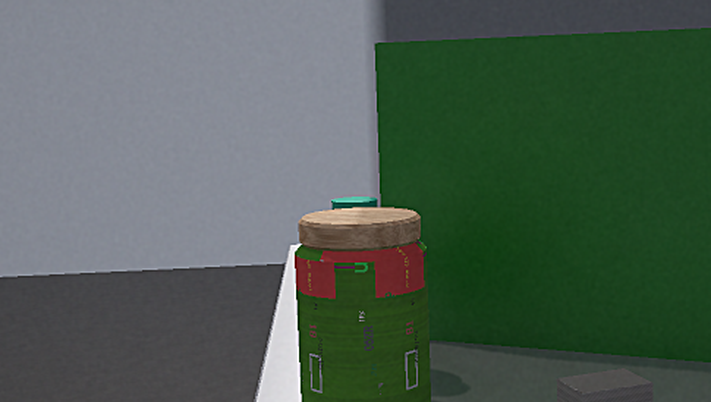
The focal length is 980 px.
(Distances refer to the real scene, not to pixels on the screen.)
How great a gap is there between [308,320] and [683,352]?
268 millimetres

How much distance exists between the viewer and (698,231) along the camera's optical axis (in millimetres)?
633

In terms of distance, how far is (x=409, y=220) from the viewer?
0.544 meters

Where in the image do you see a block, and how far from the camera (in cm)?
[604, 393], 54.7 cm

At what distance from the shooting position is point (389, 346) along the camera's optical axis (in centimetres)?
53.7

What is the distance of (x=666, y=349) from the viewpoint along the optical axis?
65.2cm

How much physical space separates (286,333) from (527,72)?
274 mm

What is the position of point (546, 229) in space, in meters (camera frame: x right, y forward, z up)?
(0.133, 0.677, -0.020)

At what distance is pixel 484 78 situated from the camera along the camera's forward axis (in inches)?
26.87

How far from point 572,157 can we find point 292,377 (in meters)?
0.240

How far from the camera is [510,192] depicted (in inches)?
26.97

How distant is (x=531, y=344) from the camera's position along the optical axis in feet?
2.274

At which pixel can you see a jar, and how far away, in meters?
[362,319], 0.532 meters

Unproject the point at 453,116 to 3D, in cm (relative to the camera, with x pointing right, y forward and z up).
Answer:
(7.0, 69.6, 6.0)

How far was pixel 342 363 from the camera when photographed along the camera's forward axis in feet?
1.763
